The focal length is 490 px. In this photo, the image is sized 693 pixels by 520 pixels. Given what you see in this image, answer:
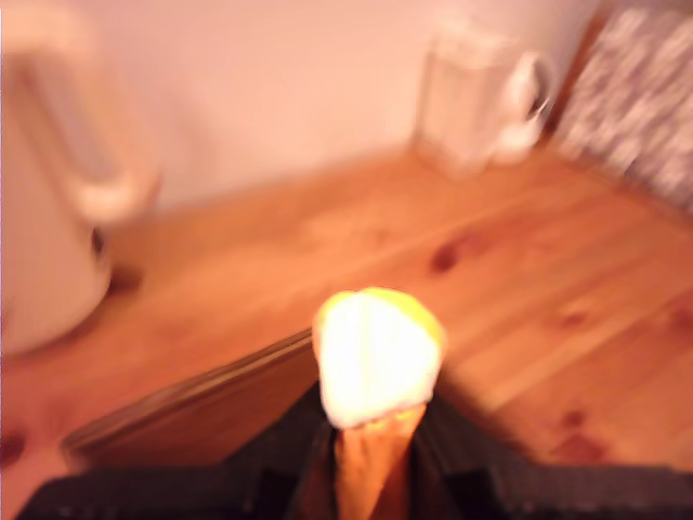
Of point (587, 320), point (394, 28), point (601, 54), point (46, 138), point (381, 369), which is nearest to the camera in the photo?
point (381, 369)

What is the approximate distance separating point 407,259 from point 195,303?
20.7cm

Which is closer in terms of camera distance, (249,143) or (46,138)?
(46,138)

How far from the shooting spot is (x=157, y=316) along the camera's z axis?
42.6 centimetres

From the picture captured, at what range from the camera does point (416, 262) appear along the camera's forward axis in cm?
48.7

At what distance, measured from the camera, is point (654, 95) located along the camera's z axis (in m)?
0.617

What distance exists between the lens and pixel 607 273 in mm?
487

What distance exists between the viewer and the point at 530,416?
0.375 m

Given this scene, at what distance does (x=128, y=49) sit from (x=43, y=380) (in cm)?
28.5

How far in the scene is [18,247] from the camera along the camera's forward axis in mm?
341

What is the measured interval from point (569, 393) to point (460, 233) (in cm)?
19.6

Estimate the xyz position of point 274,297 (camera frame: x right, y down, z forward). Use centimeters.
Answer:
(-6.9, 3.0, 44.8)

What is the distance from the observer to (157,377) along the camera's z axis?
1.263 feet

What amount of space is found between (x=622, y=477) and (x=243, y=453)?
0.186 feet

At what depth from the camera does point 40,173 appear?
0.332m

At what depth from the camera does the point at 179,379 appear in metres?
0.384

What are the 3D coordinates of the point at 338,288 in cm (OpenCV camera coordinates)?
(-1.1, 2.3, 45.8)

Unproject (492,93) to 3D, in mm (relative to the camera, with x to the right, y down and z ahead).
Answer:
(169, -203, 583)

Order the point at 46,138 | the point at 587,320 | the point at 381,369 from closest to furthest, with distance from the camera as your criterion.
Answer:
the point at 381,369 < the point at 46,138 < the point at 587,320

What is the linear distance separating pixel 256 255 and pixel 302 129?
0.183 meters

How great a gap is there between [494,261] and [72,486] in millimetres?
473

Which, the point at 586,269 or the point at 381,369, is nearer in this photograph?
the point at 381,369

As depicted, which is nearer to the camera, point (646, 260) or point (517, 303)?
point (517, 303)
